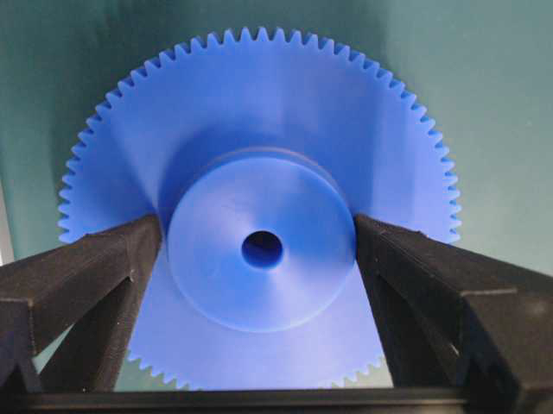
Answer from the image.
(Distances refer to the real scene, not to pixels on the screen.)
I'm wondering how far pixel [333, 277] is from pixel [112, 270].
approx. 65 mm
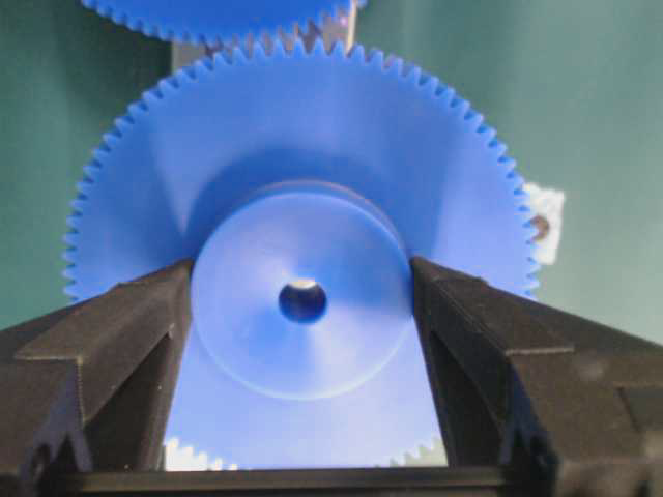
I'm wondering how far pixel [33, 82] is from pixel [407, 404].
approx. 183 mm
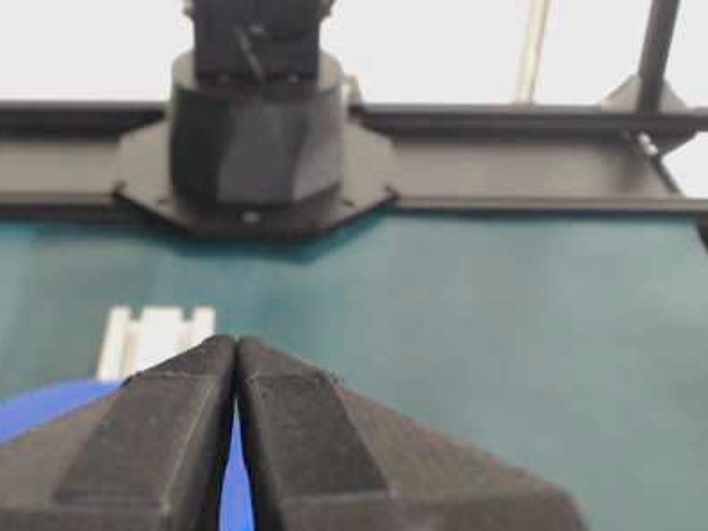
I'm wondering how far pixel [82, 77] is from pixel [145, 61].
approx. 66 mm
